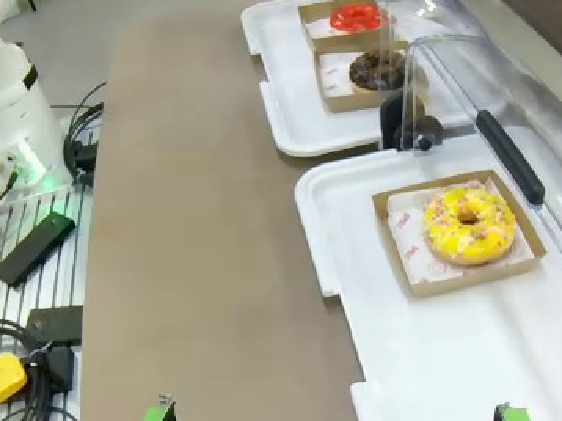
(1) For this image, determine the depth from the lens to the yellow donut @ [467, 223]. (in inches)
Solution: 22.1in
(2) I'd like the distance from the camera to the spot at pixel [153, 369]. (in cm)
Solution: 53.2cm
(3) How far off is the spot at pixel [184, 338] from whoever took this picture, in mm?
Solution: 552mm
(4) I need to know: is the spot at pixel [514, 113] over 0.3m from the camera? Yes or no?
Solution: yes
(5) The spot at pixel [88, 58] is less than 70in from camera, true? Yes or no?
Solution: no
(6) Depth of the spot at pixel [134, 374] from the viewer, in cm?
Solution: 53.2cm
